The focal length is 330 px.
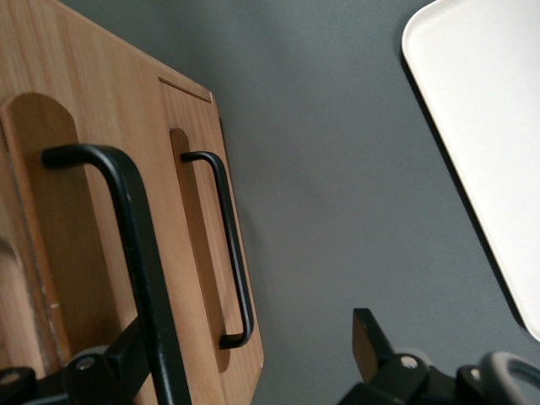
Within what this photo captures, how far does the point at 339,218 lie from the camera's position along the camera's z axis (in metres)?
0.374

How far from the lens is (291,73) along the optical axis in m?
0.365

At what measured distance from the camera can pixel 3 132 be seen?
11.0 cm

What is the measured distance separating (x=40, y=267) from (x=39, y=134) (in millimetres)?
51

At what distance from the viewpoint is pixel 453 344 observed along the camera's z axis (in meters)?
0.368

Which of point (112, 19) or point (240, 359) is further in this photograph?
point (112, 19)

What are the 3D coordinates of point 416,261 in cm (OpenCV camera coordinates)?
(16.1, 6.6, 36.5)

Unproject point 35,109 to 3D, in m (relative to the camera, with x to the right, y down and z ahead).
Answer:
(-0.092, -0.036, 0.125)

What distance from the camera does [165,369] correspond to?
0.375 feet

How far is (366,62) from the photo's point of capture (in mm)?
349

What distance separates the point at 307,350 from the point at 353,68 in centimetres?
33.5

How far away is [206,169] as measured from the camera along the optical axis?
0.298 metres

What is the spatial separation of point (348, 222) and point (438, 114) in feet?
0.490

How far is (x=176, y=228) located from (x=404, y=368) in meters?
0.169

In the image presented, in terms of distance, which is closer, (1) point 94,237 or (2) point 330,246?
(1) point 94,237

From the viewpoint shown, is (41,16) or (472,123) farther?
(472,123)

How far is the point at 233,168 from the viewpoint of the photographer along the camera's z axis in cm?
39.0
